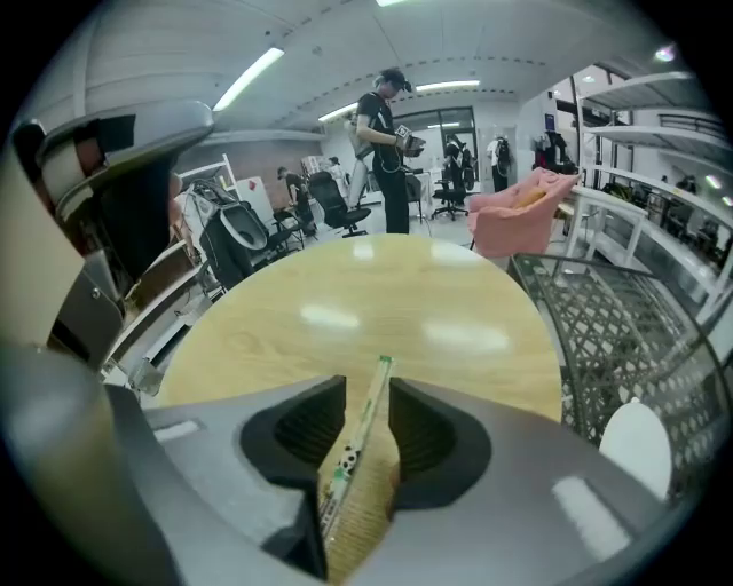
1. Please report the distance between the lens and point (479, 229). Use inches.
approx. 39.9 in
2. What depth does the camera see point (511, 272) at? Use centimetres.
approx. 35.2 cm
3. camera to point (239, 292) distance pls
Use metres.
approx. 0.370 m
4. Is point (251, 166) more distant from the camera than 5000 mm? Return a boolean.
false
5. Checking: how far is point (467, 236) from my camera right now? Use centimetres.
approx. 213.0 cm
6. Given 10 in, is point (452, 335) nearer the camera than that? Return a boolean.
true
